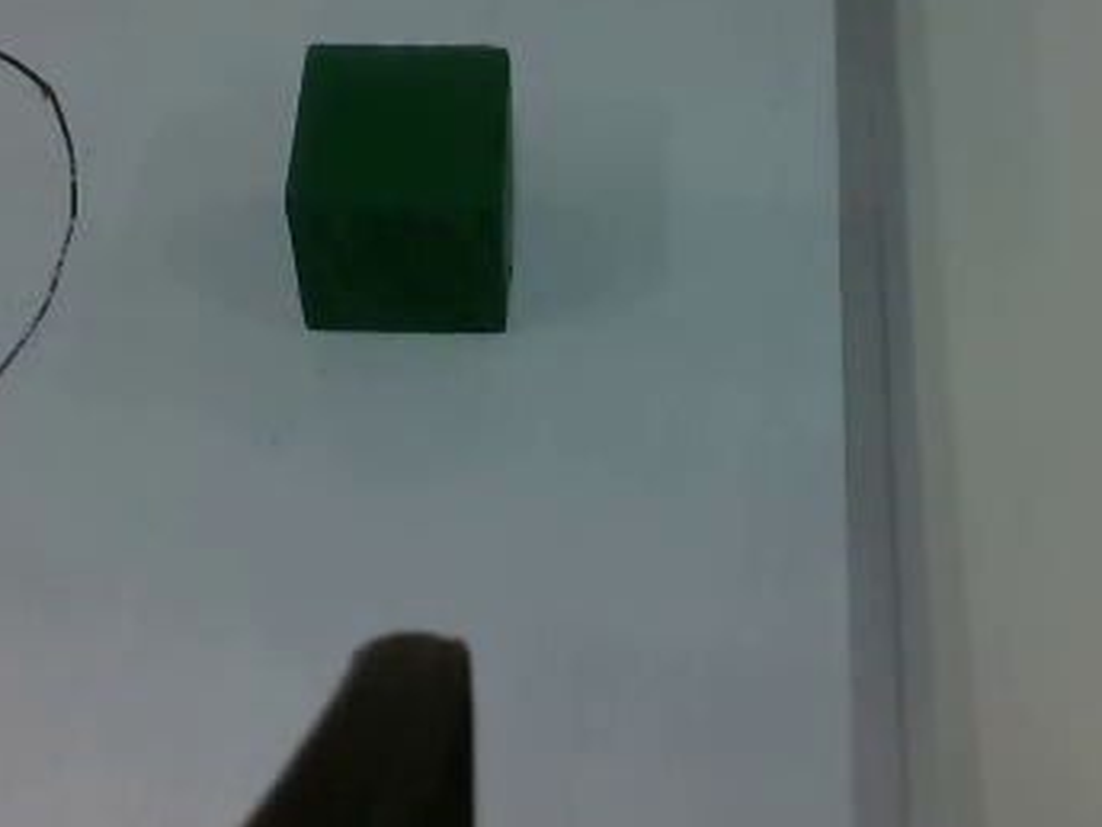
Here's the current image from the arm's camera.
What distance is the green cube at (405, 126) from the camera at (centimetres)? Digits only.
44.6
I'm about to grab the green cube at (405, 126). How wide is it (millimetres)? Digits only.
50
